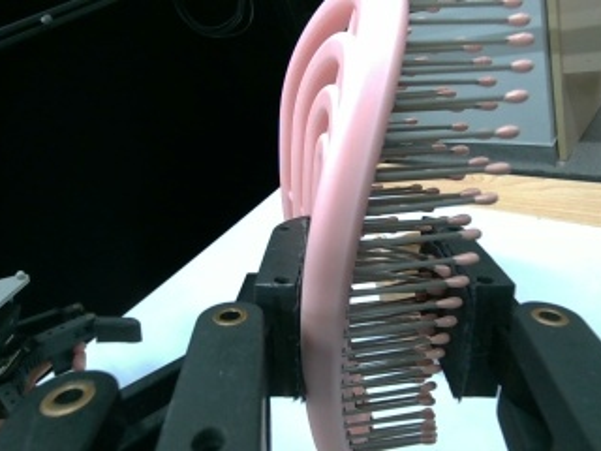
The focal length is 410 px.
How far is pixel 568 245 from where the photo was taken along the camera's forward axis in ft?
1.14

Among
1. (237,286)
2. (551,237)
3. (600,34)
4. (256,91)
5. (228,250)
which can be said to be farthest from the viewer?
(256,91)

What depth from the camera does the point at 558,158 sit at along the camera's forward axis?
54.14 inches

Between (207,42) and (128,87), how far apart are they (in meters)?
0.33

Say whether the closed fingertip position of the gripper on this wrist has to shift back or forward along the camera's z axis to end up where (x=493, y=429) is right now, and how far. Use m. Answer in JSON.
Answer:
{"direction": "forward", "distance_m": 0.147}

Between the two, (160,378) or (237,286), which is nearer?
(160,378)

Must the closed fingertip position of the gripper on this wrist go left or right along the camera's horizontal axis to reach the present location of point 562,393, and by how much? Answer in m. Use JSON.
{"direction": "right", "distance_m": 0.017}

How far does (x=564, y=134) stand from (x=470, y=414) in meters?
1.39

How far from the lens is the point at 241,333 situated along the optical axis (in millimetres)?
67

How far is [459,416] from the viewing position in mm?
275

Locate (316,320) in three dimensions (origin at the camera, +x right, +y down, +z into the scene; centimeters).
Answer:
(0.3, 1.6, 6.9)

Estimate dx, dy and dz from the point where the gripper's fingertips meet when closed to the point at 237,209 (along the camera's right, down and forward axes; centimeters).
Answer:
(-27.2, -7.2, 160.1)

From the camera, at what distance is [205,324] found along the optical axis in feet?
0.23

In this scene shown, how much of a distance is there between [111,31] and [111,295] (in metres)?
0.79

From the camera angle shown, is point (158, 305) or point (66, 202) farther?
point (66, 202)

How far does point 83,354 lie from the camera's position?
1.291 ft

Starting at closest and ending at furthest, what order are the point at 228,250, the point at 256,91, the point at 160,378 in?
the point at 160,378, the point at 228,250, the point at 256,91

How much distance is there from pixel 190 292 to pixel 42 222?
821 millimetres

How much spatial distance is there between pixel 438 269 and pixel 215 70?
152.9 cm

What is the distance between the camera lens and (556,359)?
0.188 ft

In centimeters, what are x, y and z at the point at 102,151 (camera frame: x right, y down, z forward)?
(-57.1, -21.5, 122.7)

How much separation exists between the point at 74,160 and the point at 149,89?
0.32 meters

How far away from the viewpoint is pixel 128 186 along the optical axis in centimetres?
130.5

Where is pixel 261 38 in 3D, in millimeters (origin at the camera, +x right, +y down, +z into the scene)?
(-140, -695, 1528)

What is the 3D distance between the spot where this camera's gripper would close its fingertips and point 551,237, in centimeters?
33.3

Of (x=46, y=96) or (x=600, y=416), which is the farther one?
(x=46, y=96)

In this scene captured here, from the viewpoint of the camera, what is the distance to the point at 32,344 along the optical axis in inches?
13.84
